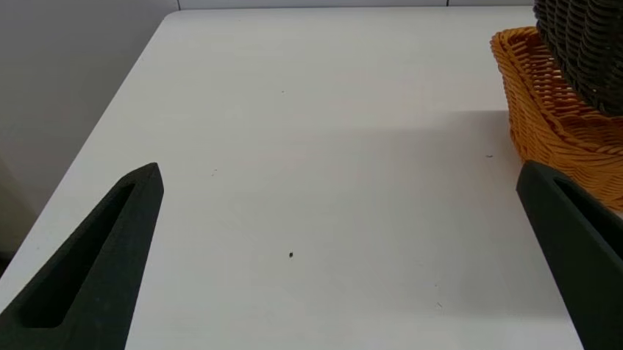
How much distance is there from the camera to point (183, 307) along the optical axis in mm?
330

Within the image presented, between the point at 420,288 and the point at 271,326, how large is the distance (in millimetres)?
110

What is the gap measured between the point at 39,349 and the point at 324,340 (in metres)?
0.261

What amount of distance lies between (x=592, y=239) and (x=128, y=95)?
530mm

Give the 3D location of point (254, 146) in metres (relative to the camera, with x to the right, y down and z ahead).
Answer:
(-0.055, -0.027, 0.465)

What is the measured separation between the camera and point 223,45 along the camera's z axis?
62.4 cm

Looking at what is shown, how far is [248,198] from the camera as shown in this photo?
410 millimetres

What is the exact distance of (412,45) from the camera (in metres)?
0.616

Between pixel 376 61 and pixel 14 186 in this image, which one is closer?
pixel 376 61

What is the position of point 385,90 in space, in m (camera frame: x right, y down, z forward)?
(0.082, -0.094, 0.536)

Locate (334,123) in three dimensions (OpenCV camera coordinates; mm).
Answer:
(23, -52, 491)

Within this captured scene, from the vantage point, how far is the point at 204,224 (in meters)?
0.389

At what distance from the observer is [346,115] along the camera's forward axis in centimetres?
50.2

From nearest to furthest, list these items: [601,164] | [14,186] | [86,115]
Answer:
1. [601,164]
2. [86,115]
3. [14,186]

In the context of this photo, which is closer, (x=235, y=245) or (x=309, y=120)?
(x=235, y=245)

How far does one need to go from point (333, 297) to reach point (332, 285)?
10 millimetres

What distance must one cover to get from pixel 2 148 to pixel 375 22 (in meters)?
0.731

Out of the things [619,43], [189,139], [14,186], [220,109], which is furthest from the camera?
[14,186]

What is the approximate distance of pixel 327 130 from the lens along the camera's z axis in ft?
1.584

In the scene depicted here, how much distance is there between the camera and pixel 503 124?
0.487 metres

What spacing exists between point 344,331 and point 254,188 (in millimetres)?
158

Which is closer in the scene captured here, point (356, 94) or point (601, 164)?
point (601, 164)

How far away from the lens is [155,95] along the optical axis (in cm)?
53.5
